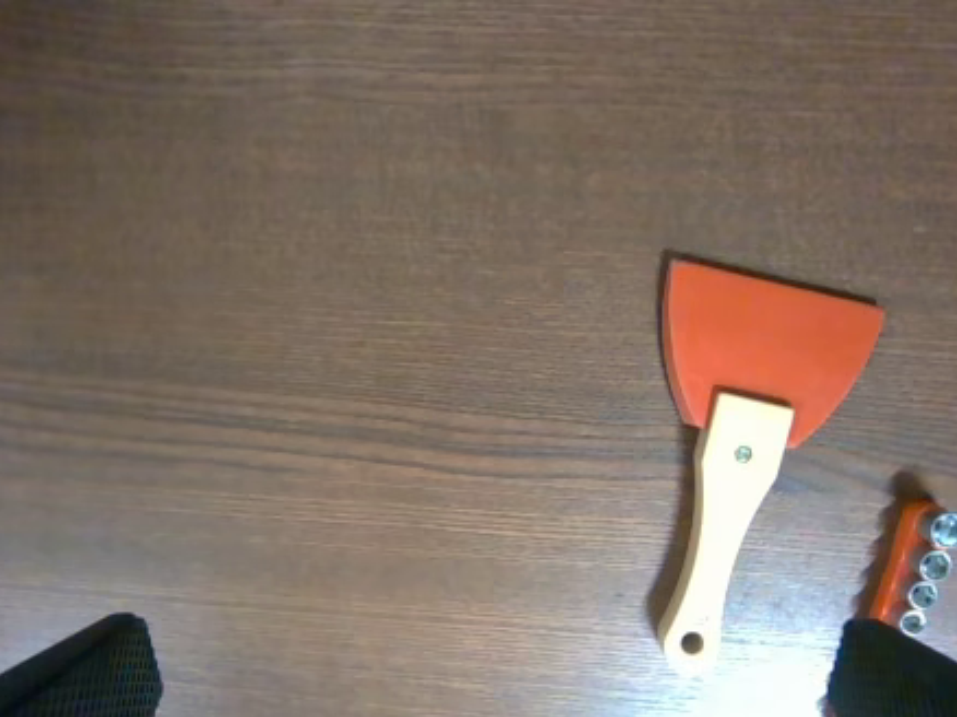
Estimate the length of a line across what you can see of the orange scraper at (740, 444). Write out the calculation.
Real size ≈ 17.9 cm
Edges: (688, 671), (777, 284)
Size in the image = sqrt((777 - 688)^2 + (671 - 284)^2) = 397 px
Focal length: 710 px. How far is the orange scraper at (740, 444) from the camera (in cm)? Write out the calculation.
Distance from the camera = focal length * real size / size in the image = 710 * 17.9 / 397 = 32.0 cm
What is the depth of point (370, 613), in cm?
34.0
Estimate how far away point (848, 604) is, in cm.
33.1
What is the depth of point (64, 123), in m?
0.33
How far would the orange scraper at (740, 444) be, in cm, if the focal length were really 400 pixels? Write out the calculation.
Distance from the camera = focal length * real size / size in the image = 400 * 17.9 / 397 = 18.0 cm
